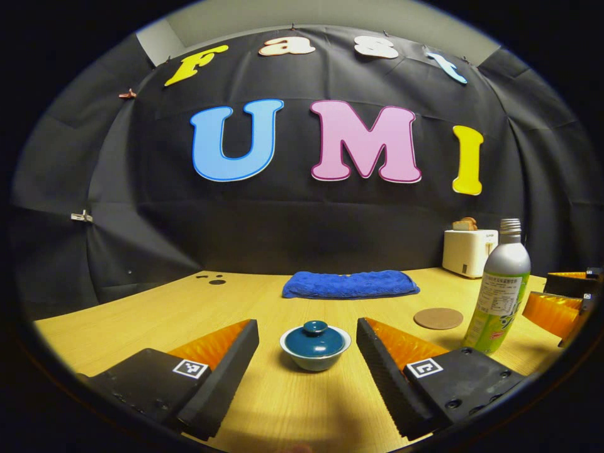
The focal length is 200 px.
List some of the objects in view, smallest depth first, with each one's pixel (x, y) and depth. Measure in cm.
teal lidded bowl: [315, 345], 17.5 cm
brown round coaster: [435, 318], 28.6 cm
blue towel: [304, 284], 51.9 cm
white toaster: [465, 253], 52.1 cm
blue letter U: [209, 161], 57.2 cm
pink letter M: [341, 127], 58.2 cm
yellow letter I: [467, 182], 60.0 cm

